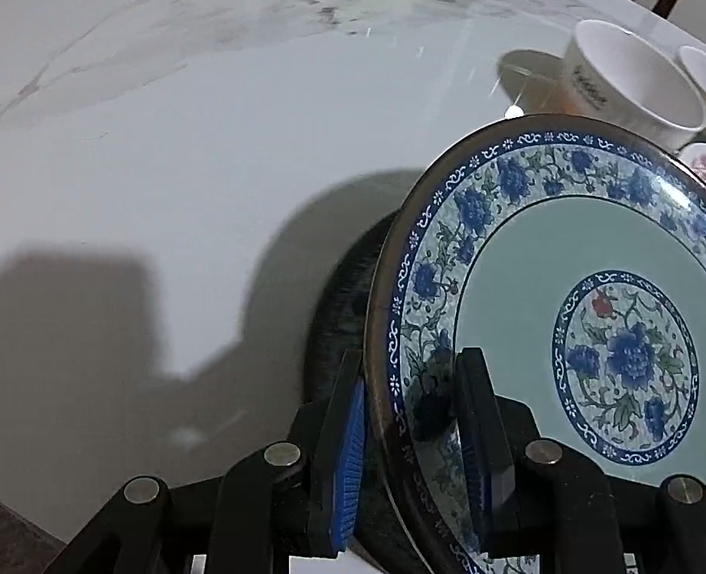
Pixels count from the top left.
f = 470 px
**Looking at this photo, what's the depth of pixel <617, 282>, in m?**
Pixel <617, 282> sits about 0.16 m away.

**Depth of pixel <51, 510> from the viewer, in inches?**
The camera is 6 in from pixel <51, 510>.

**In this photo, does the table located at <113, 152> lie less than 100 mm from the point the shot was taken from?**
No

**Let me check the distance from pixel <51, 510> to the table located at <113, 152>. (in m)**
Roughly 0.18 m in a straight line.

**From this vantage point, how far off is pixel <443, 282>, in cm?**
Close to 14 cm.

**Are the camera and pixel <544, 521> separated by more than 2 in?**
Yes

